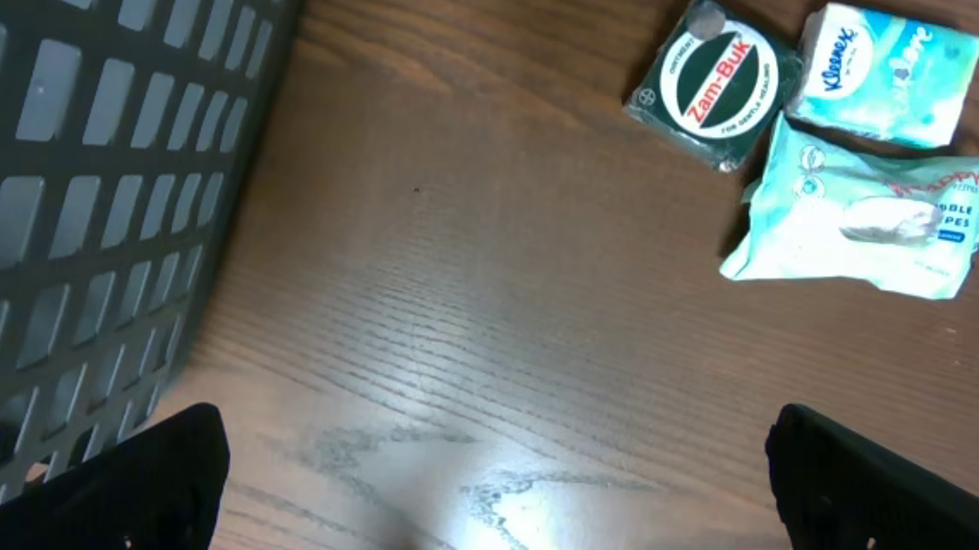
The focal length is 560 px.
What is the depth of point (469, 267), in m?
0.306
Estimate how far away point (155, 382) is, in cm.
26.9
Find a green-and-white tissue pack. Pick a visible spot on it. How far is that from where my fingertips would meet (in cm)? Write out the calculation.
Where the fingertips would meet: at (486, 439), depth ≈ 9.5 cm
Green-and-white tissue pack: at (890, 66), depth ≈ 25.7 cm
Ahead = object depth - fingertip depth = 25.7 - 9.5 = 16.2 cm
Right of the fingertips ≈ 18.6 cm
Down from the fingertips ≈ -11.6 cm
Distance = √(ahead² + right² + down²) = √(16.2² + 18.6² + (-11.6)²) = 27.3 cm
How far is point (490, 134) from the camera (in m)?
0.299
